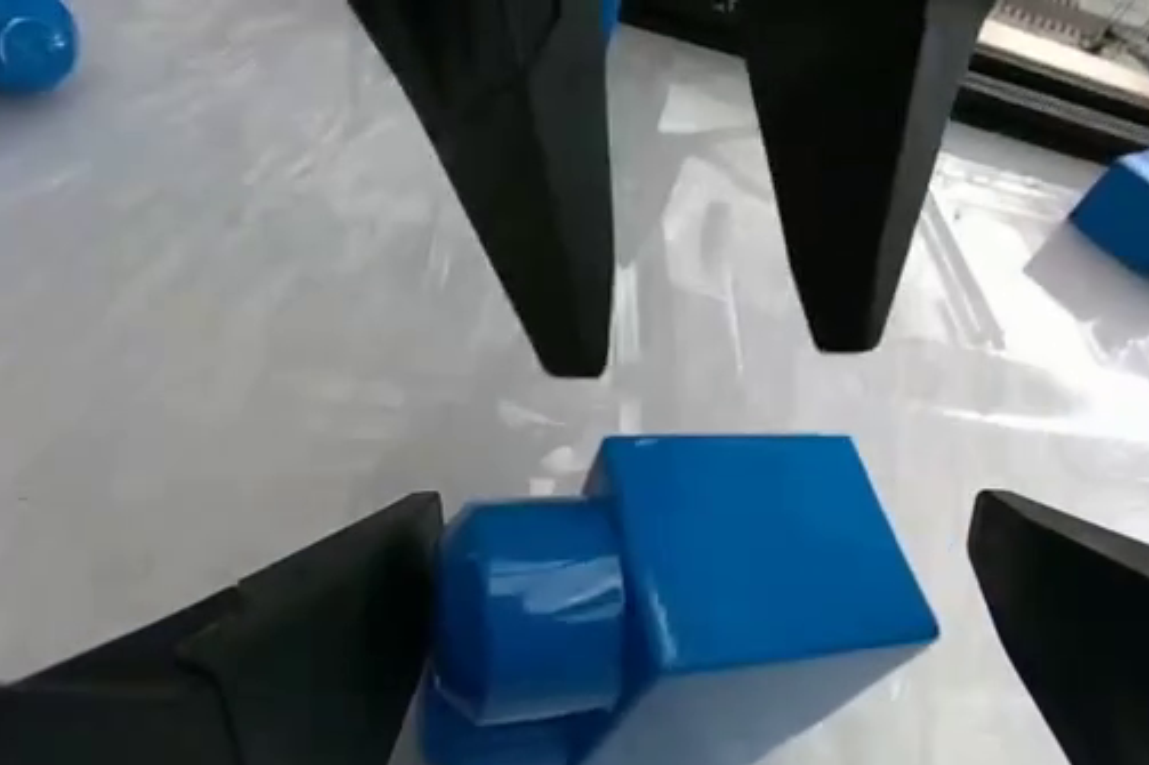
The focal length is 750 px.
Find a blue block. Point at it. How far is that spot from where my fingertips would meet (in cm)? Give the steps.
Where the fingertips would meet: pixel (708, 538), depth: about 10.9 cm
Blue block: pixel (677, 608), depth: about 8.2 cm
Ahead = object depth - fingertip depth = 8.2 - 10.9 = -2.7 cm
Right of the fingertips: about -0.6 cm
Down from the fingertips: about 0.3 cm
Straight-line distance = sqrt(ahead^2 + right^2 + down^2) = sqrt((-2.7)^2 + (-0.6)^2 + 0.3^2) = 2.8 cm
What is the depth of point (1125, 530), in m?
0.208
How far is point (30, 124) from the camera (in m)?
0.194
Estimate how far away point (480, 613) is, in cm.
8.0
